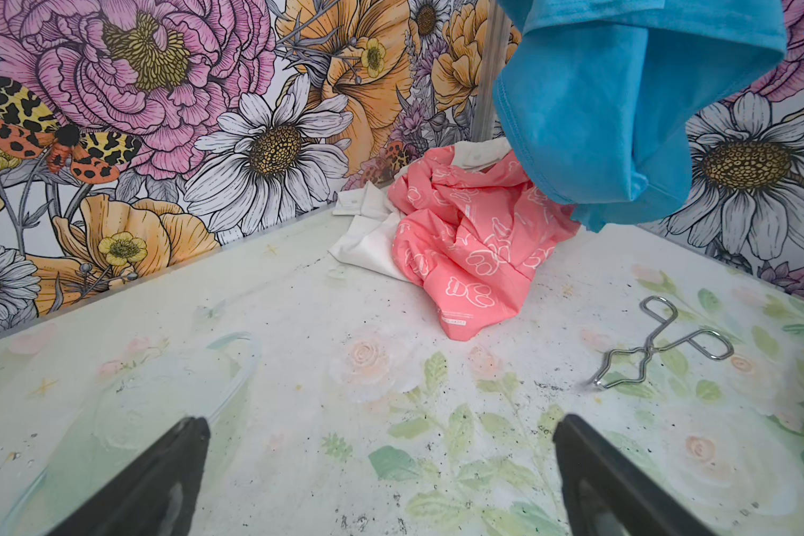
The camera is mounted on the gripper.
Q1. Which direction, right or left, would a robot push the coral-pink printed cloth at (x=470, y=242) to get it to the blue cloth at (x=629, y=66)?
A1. right

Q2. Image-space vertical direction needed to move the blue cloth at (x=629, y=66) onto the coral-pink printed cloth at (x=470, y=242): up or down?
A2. down

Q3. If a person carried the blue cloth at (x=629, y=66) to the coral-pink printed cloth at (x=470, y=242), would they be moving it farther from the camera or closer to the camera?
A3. farther

